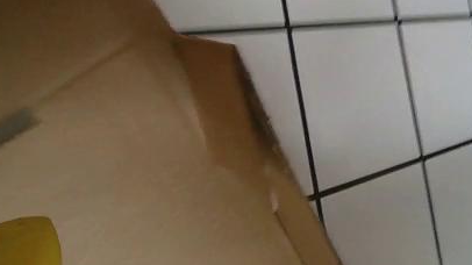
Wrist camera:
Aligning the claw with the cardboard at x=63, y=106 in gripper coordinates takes 9.4 cm left and 2.7 cm down.
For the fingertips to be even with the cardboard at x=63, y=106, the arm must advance 9.9 cm.
